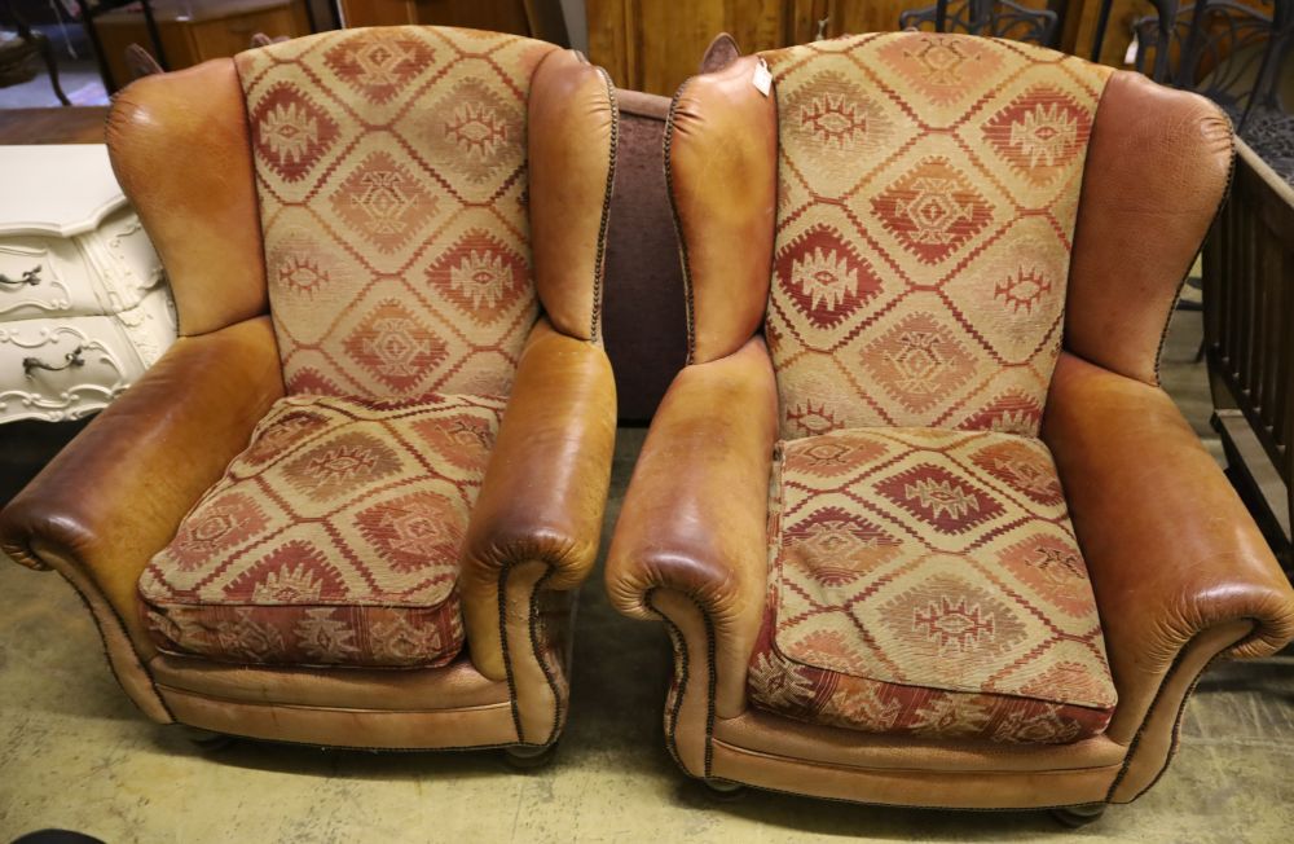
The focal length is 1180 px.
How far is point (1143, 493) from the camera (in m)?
1.668
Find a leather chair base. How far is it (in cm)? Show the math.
Position in the image: (912, 782)
Endpoints: (711, 770), (1107, 790)
Span in the image = √((1107 − 711)² + (790 − 770)²) = 397 px
Physical span ≈ 58.0 cm
Distance = focal length × physical span / span in the image = 1180 × 58.0 / 397 = 172.4 cm
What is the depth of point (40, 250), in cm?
200.4
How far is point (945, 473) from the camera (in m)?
1.865
